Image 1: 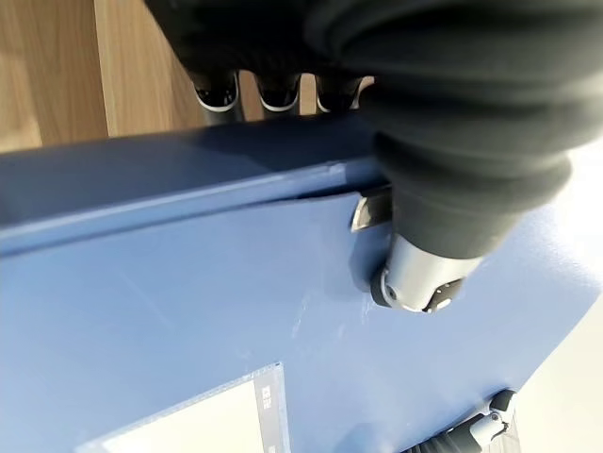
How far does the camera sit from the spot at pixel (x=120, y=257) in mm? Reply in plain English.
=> The distance from the camera to the spot at pixel (x=120, y=257) comes out to 68 mm.
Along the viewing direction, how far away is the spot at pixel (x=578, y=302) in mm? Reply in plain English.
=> The distance from the camera to the spot at pixel (x=578, y=302) comes out to 172 mm.
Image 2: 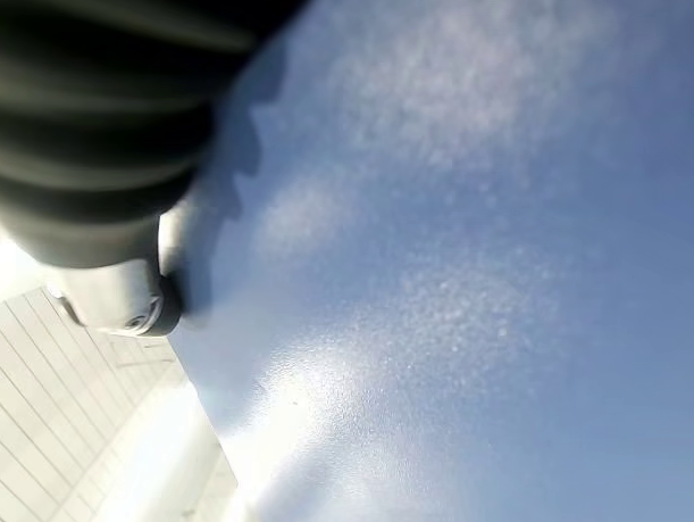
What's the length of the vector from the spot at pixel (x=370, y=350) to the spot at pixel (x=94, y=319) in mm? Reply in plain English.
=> The segment joining the spot at pixel (x=370, y=350) and the spot at pixel (x=94, y=319) has a length of 72 mm.
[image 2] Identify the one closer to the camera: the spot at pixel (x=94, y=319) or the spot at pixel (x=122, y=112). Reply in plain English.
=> Out of the spot at pixel (x=94, y=319) and the spot at pixel (x=122, y=112), closest to the camera is the spot at pixel (x=122, y=112).
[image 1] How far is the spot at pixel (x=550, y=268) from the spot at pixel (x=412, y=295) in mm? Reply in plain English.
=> The real-world distance between the spot at pixel (x=550, y=268) and the spot at pixel (x=412, y=295) is approximately 97 mm.
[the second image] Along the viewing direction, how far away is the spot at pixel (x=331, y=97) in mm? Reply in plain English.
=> The range from the camera to the spot at pixel (x=331, y=97) is 65 mm.
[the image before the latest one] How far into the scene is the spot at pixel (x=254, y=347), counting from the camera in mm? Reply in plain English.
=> The distance from the camera to the spot at pixel (x=254, y=347) is 99 mm.
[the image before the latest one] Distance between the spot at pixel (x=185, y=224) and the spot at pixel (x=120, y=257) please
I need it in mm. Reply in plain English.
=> In the real scene, the spot at pixel (x=185, y=224) and the spot at pixel (x=120, y=257) are separated by 16 mm, point to point.
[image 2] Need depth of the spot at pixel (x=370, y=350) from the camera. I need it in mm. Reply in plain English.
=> The camera sees the spot at pixel (x=370, y=350) at a depth of 91 mm.
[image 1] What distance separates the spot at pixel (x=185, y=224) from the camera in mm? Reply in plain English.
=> As far as I can tell, the spot at pixel (x=185, y=224) is 68 mm from the camera.
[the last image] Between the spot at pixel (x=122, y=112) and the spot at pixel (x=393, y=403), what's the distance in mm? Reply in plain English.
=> The spot at pixel (x=122, y=112) and the spot at pixel (x=393, y=403) are 88 mm apart.
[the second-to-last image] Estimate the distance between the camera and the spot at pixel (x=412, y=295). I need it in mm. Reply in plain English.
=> The depth of the spot at pixel (x=412, y=295) is 89 mm.
